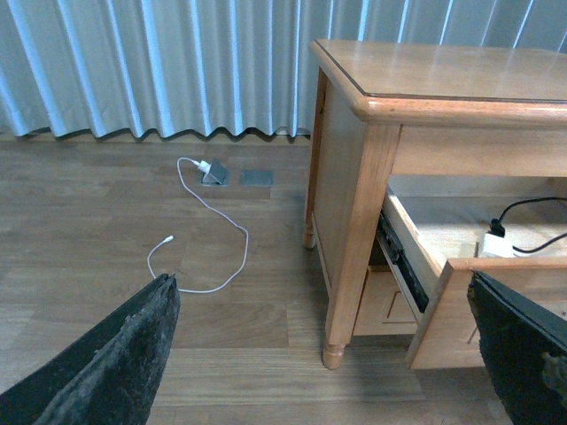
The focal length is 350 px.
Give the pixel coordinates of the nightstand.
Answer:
(426, 80)

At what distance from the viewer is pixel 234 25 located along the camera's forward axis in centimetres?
134.7

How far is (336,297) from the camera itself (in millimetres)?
545

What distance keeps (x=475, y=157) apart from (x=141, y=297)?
42.2cm

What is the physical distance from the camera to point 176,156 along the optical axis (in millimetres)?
1466

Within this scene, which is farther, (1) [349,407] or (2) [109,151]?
(2) [109,151]

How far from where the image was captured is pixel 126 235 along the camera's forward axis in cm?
101.0

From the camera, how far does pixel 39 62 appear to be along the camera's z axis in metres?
1.35

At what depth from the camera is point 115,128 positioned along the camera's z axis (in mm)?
1554

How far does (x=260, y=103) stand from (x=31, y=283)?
1093mm

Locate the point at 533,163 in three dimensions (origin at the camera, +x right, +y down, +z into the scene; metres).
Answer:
(0.301, -0.065, 0.420)

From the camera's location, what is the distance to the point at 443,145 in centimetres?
39.6

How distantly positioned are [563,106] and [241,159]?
1.19 metres

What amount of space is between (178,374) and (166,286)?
0.65 m

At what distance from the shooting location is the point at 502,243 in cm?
49.8

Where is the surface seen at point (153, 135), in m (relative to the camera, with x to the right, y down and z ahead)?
(-0.594, -0.377, 1.614)

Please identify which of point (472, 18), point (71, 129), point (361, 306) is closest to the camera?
point (361, 306)
